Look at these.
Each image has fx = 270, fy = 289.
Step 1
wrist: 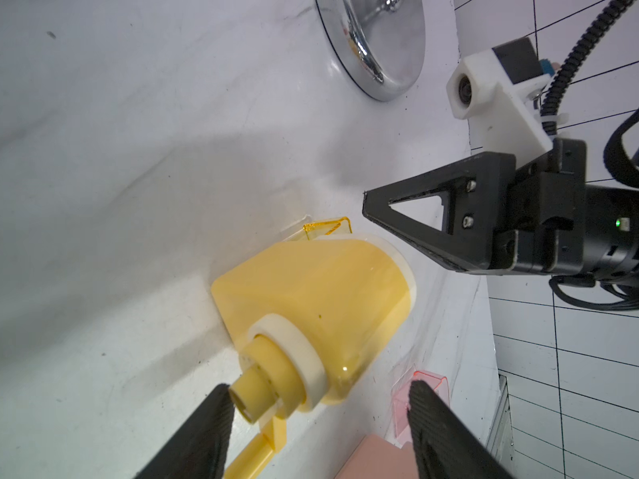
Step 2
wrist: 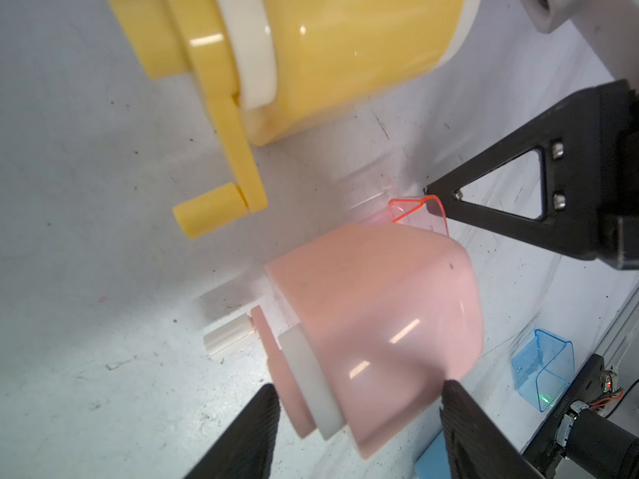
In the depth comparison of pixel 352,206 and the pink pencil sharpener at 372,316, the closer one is the pink pencil sharpener at 372,316.
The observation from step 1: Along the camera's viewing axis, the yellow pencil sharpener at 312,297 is 96 mm out.
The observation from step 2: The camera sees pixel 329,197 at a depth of 144 mm.
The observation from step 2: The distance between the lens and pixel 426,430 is 218 mm.
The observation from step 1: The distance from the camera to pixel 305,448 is 189 mm.
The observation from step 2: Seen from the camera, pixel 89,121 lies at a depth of 102 mm.
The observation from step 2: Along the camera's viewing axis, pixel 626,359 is 400 mm out.
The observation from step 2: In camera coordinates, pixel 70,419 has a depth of 117 mm.
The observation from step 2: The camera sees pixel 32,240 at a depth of 103 mm.
